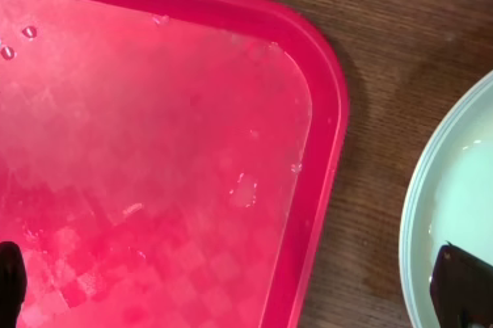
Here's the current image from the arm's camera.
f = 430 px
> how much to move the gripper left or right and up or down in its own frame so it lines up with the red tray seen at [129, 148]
0.05 m left and 0.03 m down
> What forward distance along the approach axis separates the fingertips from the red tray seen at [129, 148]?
About 0.11 m
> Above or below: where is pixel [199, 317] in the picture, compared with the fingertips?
Below
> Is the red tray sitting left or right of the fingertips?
Left
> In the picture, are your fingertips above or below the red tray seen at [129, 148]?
Below
